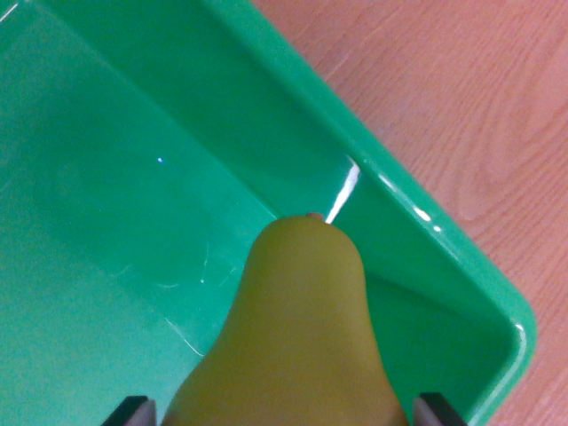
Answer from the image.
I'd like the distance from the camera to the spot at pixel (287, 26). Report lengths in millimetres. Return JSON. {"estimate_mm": 309}
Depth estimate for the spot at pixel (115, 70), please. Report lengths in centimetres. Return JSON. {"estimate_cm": 28.0}
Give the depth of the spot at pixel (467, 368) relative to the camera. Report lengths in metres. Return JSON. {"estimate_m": 0.239}
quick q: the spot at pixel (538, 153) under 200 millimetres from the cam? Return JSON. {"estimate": false}
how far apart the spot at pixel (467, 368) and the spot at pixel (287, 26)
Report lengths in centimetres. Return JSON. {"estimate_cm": 20.4}
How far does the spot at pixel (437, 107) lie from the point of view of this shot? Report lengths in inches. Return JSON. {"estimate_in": 13.6}
